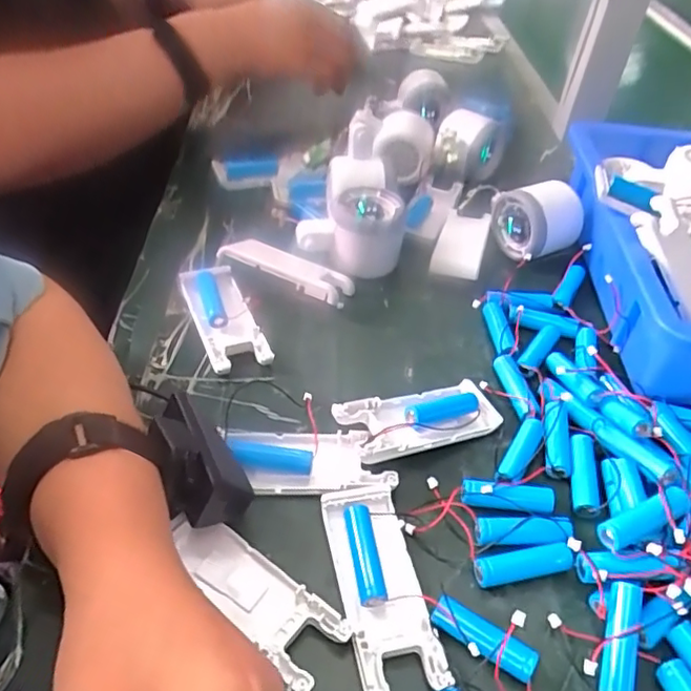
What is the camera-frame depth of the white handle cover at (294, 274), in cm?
47.7
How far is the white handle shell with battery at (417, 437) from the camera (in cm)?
36.9
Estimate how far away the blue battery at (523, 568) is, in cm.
31.6
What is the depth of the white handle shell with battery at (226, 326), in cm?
43.9
